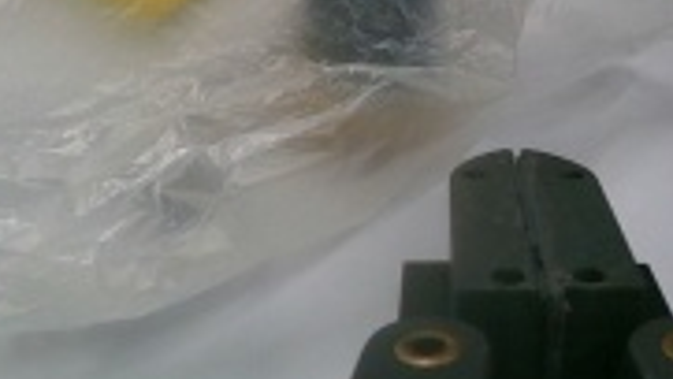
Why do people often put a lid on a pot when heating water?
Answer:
A lid traps heat and steam, so the water boils faster.
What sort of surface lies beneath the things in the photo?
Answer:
A plain whitish surface
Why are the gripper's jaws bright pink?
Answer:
They aren't pink; they're black or very dark.
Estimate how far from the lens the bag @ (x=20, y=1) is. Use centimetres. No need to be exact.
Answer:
20
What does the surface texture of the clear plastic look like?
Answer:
It is crinkled and wrinkled, with shiny highlights along the creases.
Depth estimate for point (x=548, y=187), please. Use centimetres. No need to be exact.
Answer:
11
